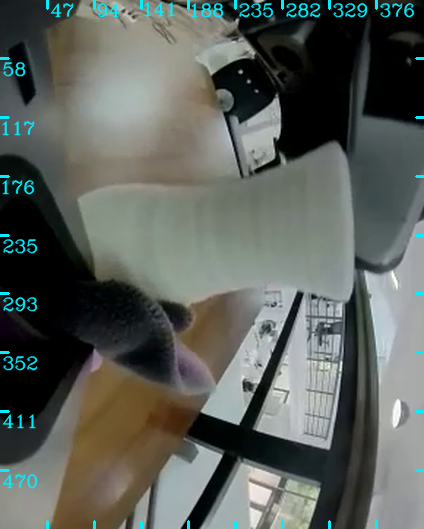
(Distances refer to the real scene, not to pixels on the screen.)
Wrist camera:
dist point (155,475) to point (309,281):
34 cm
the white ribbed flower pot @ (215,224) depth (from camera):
8 cm
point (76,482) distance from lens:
13 cm
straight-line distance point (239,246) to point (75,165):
20 cm
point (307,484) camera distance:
24 cm
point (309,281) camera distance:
7 cm
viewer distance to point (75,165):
19 cm
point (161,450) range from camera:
24 cm
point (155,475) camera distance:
22 cm
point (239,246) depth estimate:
8 cm
